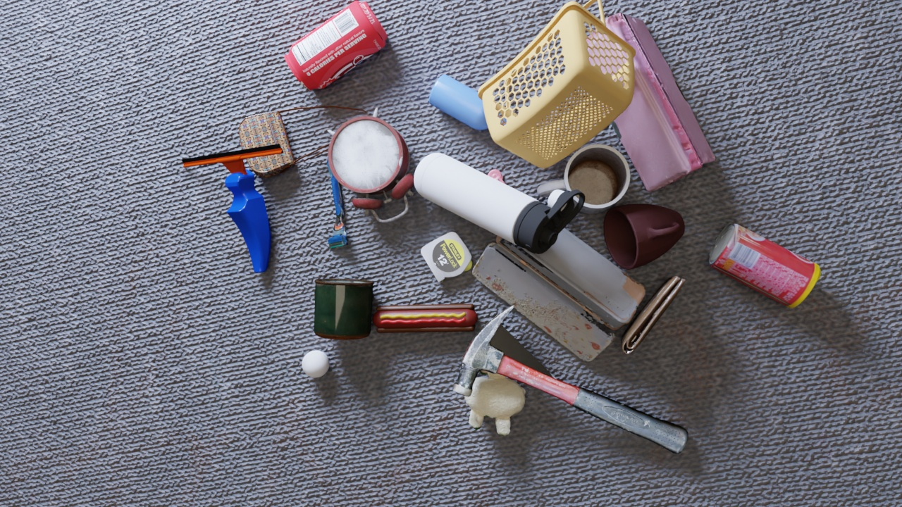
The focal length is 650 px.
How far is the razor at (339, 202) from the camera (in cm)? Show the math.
Edges: (332, 173), (332, 248)
Real size parallel to the image plane ~ 11.3 cm
Size in pixels = 248 - 173 = 75 px
Distance from the camera = focal length * real size / size in pixels = 650 * 11.3 / 75 = 97.9 cm
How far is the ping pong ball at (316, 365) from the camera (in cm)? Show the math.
Edges: (315, 349), (315, 378)
Real size parallel to the image plane ~ 4.3 cm
Size in pixels = 378 - 349 = 29 px
Distance from the camera = focal length * real size / size in pixels = 650 * 4.3 / 29 = 96.4 cm
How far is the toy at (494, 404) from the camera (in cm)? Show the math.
Edges: (502, 375), (476, 428)
Real size parallel to the image plane ~ 8.4 cm
Size in pixels = sqrt((502 - 476)**2 + (428 - 375)**2) = 59 px
Distance from the camera = focal length * real size / size in pixels = 650 * 8.4 / 59 = 92.5 cm
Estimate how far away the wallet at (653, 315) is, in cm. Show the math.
Edges: (680, 277), (623, 351)
Real size parallel to the image plane ~ 12.5 cm
Size in pixels = sqrt((680 - 623)**2 + (351 - 277)**2) = 93 px
Distance from the camera = focal length * real size / size in pixels = 650 * 12.5 / 93 = 87.4 cm
